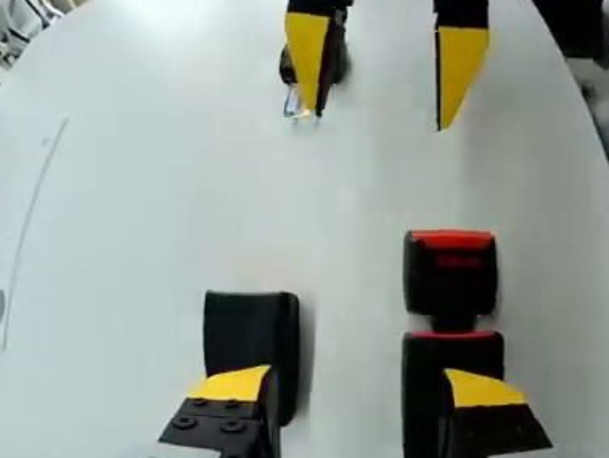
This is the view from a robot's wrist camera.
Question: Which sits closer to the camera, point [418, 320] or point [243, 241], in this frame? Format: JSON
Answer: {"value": "point [418, 320]"}

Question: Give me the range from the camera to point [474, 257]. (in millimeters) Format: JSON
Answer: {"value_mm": 156}

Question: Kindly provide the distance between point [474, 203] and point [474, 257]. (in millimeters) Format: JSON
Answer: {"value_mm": 54}

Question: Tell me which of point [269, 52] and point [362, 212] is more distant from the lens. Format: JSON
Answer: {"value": "point [269, 52]"}

